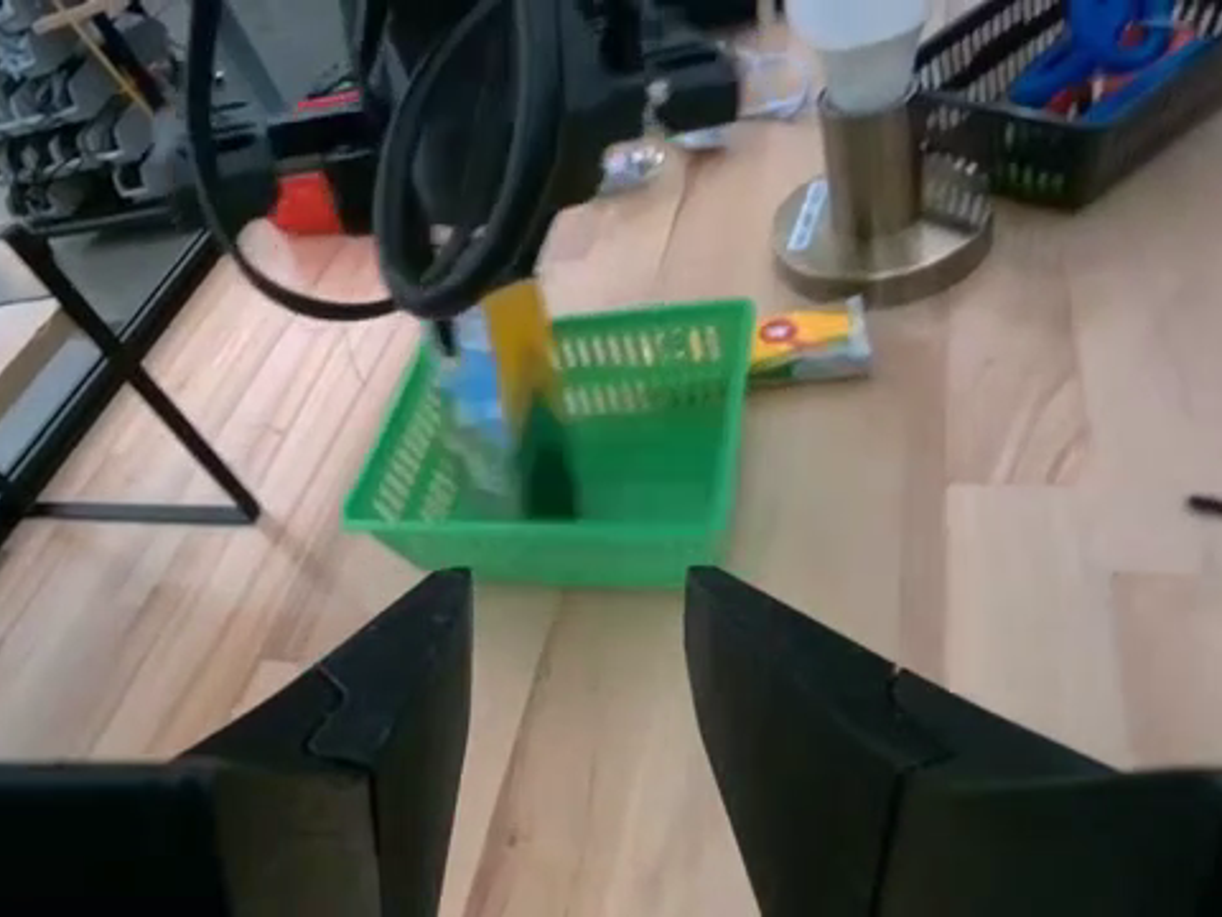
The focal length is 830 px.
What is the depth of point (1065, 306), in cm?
33.4
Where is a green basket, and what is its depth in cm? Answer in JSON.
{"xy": [650, 360], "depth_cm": 35.2}
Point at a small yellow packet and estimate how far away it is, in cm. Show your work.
Location: (810, 345)
Opposite edges: (800, 309), (813, 379)
Apparent span = √((813 - 800)² + (379 - 309)²) = 71 px
True span ≈ 3.2 cm
Depth = focal length × true span / apparent span = 830 × 3.2 / 71 = 37.4 cm
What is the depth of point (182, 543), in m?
0.450
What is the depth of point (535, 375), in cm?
29.4
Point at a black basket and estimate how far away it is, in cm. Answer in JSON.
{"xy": [1052, 161], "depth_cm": 35.2}
